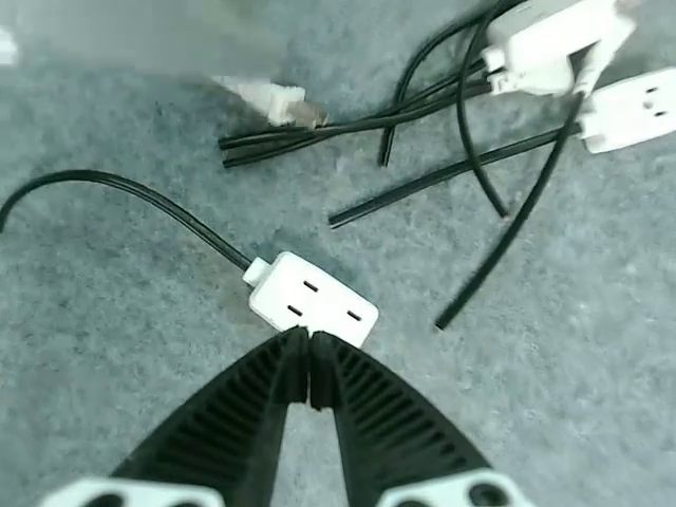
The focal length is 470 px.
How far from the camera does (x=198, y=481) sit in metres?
0.078

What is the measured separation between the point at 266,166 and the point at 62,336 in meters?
0.110

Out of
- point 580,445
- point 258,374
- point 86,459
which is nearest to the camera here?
point 258,374

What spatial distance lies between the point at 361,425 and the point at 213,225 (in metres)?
0.138

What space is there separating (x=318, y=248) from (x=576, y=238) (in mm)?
125

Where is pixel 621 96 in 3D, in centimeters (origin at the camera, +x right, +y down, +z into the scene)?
(12.6, -7.3, 22.1)

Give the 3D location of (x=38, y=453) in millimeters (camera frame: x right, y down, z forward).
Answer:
(-125, 80, 191)

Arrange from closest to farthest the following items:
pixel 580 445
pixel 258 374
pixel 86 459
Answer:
pixel 258 374, pixel 86 459, pixel 580 445

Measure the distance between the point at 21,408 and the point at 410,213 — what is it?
7.15 inches

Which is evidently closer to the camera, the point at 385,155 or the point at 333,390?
the point at 333,390

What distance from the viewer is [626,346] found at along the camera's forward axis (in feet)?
0.754

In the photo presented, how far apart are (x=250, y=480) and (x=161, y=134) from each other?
0.549 feet

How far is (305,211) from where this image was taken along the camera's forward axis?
0.700ft

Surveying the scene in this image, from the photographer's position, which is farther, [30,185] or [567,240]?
[567,240]

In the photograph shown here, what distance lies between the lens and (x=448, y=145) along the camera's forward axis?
22.5 cm

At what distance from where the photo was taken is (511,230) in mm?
222

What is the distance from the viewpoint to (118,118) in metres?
0.205

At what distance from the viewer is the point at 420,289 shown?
0.716 ft

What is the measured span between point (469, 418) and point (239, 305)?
0.115 metres

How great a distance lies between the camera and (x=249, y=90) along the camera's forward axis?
0.694ft

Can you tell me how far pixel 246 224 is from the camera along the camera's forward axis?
0.209 m

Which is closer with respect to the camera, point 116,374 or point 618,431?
point 116,374

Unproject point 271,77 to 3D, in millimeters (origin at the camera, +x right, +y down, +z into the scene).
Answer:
(-35, -80, 215)
